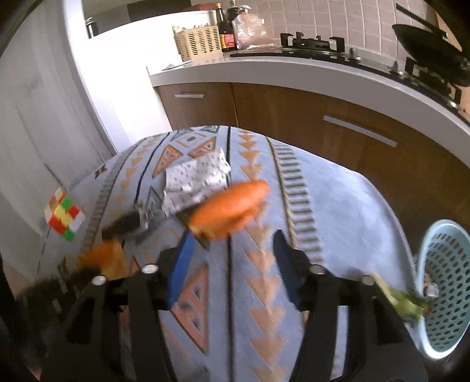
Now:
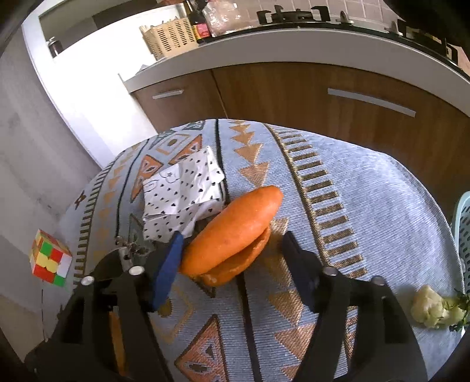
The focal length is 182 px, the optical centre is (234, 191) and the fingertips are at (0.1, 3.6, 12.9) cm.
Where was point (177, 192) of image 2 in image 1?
[194, 177]
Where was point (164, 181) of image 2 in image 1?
[184, 170]
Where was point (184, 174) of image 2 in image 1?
[200, 165]
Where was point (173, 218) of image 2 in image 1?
[187, 195]
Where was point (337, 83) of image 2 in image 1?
[332, 111]
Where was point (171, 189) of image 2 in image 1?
[189, 175]
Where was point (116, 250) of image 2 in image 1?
[135, 212]
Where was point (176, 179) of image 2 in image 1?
[193, 169]
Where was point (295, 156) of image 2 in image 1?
[282, 163]
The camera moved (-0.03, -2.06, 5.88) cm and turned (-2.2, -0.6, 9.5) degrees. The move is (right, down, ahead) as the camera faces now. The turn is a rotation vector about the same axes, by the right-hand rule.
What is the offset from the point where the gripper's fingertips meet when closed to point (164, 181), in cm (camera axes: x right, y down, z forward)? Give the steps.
In image 1: (184, 170)
Lens distortion: small
With the camera's turn undone = (184, 170) rotated by (2.2, 0.6, -9.5) degrees = (182, 171)
Shift in x = 182 - 164 = 18 px
Pixels from centre = 182 - 234 = -52 px
Depth = (focal length * move right - pixels from centre * move ahead) / shift = (182 * (-0.03) - (-52) * 5.88) / 18 = (-5.46 - (-305.76)) / 18 = 300.3 / 18 = 16.7 cm
Right of the camera ≈ -6.8 cm
Down from the camera ≈ -0.9 cm
From the fingertips = (right, down, depth) - fingertips = (-6.8, -0.9, 16.7) - (0.1, 3.6, 12.9) = (-6.9, -4.5, 3.8) cm
Would closing now pinch that exact spot? no
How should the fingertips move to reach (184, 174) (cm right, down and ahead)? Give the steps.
In image 1: (200, 165)
Lens distortion: small
With the camera's turn undone = (200, 165) rotated by (2.2, 0.6, -9.5) degrees = (197, 164)
Shift in x = 197 - 184 = 13 px
Pixels from centre = 197 - 234 = -37 px
Depth = (focal length * move right - pixels from centre * move ahead) / shift = (182 * (-0.03) - (-37) * 5.88) / 13 = (-5.46 - (-217.56)) / 13 = 212.1 / 13 = 16.3 cm
Right of the camera = (x - centre x) * depth / focal length = (184 - 234) * 16.3 / 182 = -4.5 cm
Down from the camera = (y - centre y) * depth / focal length = (174 - 191) * 16.3 / 182 = -1.5 cm
From the fingertips = (right, down, depth) - fingertips = (-4.5, -1.5, 16.3) - (0.1, 3.6, 12.9) = (-4.6, -5.1, 3.4) cm
Would closing now pinch that exact spot? no
